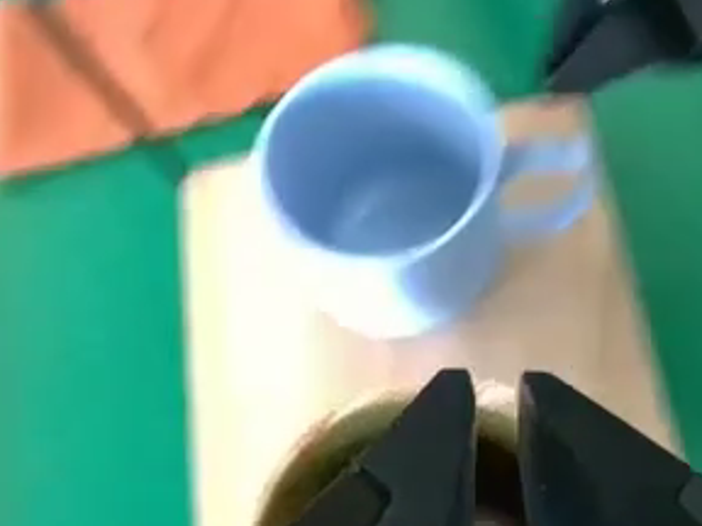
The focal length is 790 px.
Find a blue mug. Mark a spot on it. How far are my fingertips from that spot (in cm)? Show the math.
Where the fingertips would meet: at (496, 404), depth ≈ 11.0 cm
Blue mug: at (386, 161), depth ≈ 32.9 cm
Forward = object depth - fingertip depth = 32.9 - 11.0 = 21.9 cm
Right of the fingertips ≈ -2.6 cm
Down from the fingertips ≈ -6.2 cm
Total distance = sqrt(forward^2 + right^2 + down^2) = sqrt(21.9^2 + (-2.6)^2 + (-6.2)^2) = 22.9 cm
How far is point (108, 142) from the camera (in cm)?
45.1
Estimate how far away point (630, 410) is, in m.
0.322
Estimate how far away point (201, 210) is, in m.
0.383
